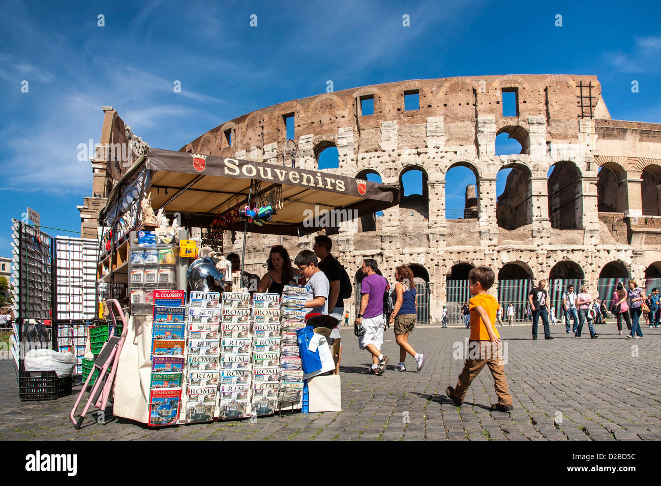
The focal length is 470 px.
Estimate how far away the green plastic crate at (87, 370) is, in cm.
609.8
